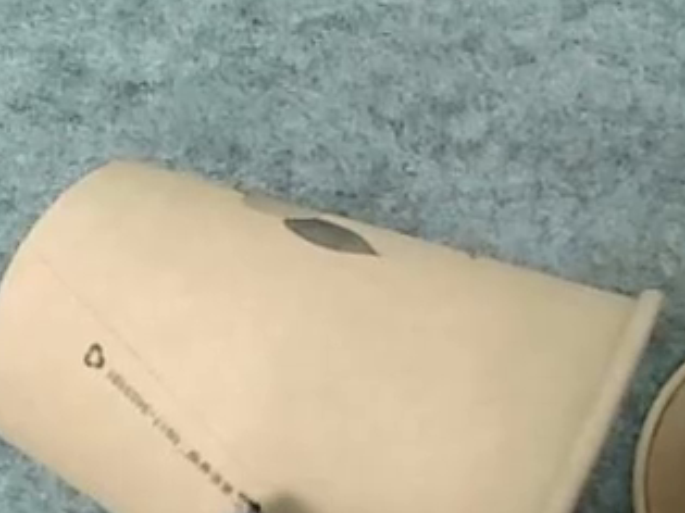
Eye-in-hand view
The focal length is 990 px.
distance camera to the point at (570, 111) = 0.202 metres
the point at (492, 498) compared to the point at (179, 481), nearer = the point at (492, 498)
the brown paper cup at (303, 427) observed depth = 0.133 metres
